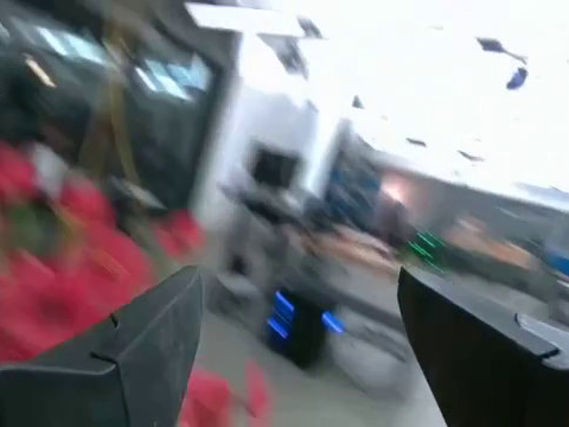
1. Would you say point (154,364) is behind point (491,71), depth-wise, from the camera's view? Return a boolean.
False
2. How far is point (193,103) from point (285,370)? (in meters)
3.06
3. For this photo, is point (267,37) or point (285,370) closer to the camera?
point (285,370)
